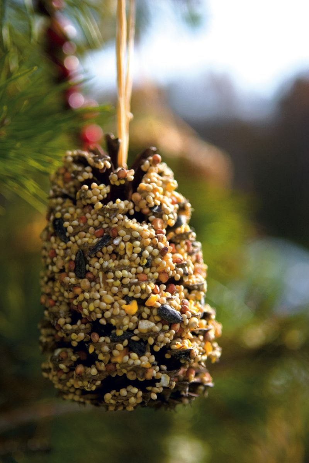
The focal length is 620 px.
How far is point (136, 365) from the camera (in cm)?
21.2
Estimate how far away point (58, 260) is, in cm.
22.5
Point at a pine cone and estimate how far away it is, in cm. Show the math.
Position in the image: (123, 286)
Endpoints: (107, 138), (142, 404)
Apparent size = √((142 − 107)² + (404 − 138)²) = 268 px
Real size ≈ 9.6 cm
Distance = focal length × real size / apparent size = 620 × 9.6 / 268 = 22.2 cm
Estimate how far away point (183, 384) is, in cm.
22.0
